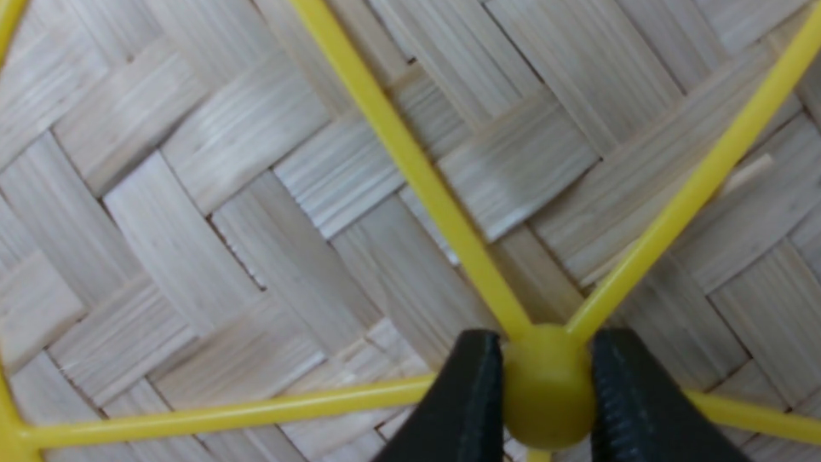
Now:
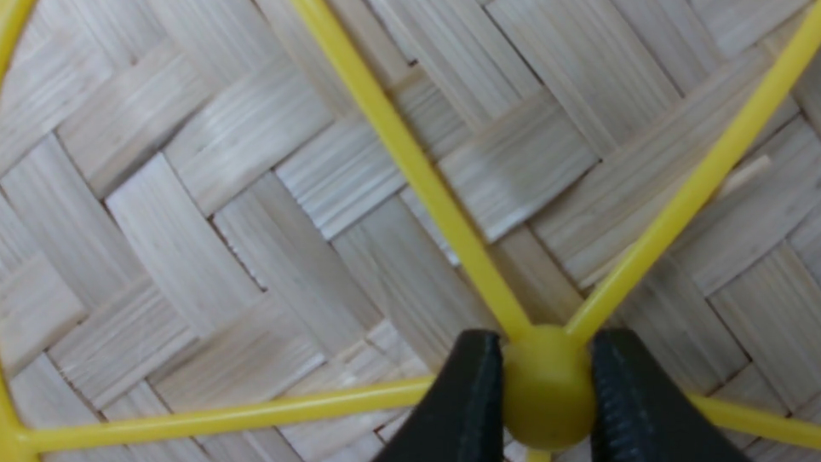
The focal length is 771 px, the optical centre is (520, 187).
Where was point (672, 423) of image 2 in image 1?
on the gripper
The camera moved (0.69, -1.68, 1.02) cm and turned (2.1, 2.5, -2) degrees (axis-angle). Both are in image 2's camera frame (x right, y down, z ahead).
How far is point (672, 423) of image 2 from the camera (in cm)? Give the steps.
In image 1: it moves with the camera, so can't triangulate
Estimated depth ≈ 8.6 cm
